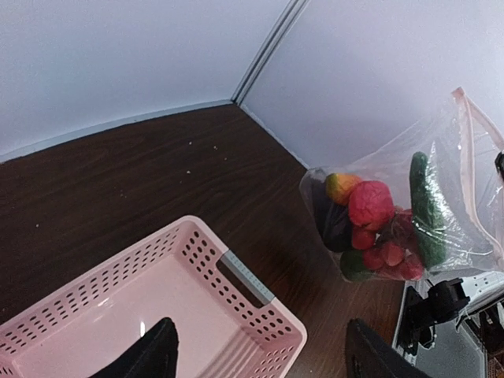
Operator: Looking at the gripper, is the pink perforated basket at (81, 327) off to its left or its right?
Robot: left
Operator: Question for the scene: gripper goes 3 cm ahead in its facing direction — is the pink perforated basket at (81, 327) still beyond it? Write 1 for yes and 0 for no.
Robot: 1
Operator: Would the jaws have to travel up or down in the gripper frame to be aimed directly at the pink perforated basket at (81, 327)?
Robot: down
